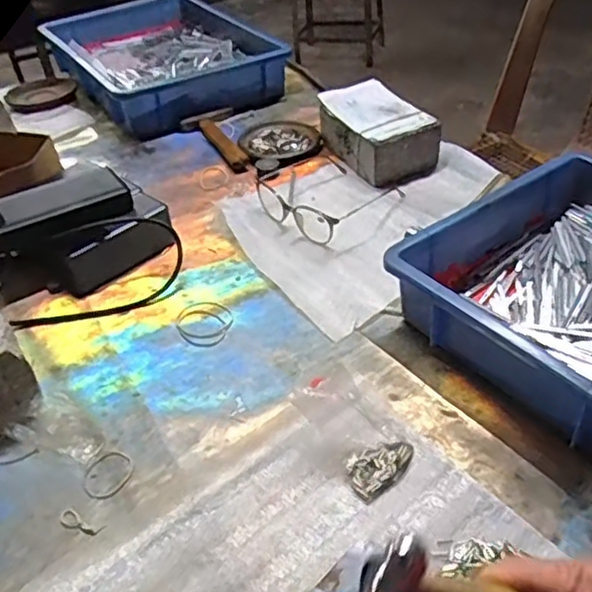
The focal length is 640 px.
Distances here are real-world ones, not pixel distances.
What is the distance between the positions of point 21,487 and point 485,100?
6.160ft

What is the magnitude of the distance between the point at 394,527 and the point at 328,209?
1.327 feet

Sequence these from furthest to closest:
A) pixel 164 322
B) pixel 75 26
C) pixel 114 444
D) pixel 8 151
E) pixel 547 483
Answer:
pixel 75 26 > pixel 8 151 > pixel 164 322 > pixel 114 444 > pixel 547 483

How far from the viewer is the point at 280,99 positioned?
997mm

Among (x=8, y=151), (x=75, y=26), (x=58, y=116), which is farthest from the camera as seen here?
(x=75, y=26)

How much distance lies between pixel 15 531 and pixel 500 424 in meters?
0.37

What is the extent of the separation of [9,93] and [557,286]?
0.91 m

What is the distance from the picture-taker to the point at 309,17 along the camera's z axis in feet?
7.76

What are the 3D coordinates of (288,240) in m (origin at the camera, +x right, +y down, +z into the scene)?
(-0.008, -0.062, 0.714)

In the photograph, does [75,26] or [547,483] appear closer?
[547,483]

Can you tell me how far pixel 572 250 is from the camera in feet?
2.08

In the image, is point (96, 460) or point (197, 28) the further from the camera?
point (197, 28)

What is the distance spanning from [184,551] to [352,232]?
1.276ft

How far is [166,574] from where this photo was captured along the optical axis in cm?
42.3

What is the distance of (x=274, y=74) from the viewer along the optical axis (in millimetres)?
960

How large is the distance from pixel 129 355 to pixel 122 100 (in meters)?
0.44

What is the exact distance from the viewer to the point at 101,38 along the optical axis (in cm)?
115.5

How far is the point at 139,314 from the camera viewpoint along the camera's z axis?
64.1 centimetres

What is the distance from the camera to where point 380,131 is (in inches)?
30.40

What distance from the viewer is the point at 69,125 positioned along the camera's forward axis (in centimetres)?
96.9

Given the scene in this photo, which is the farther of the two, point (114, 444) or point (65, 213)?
point (65, 213)

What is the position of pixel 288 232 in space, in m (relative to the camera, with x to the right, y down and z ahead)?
(-0.008, -0.072, 0.726)

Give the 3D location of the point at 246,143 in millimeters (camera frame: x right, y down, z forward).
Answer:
(-65, -205, 866)
